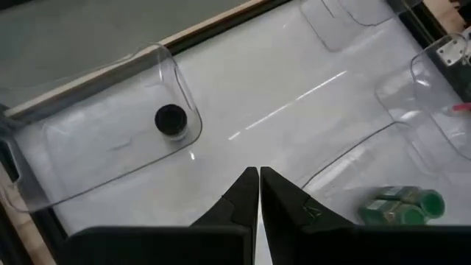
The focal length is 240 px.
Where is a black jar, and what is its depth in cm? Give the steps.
Location: (171, 121)
Edges: (171, 104), (171, 140)
Size in the image = 140 - 104 = 36 px
Real size ≈ 5.1 cm
Depth = focal length × real size / size in the image = 240 × 5.1 / 36 = 34.0 cm
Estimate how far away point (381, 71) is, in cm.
55.0
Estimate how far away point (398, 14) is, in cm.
59.6
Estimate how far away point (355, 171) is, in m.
0.483
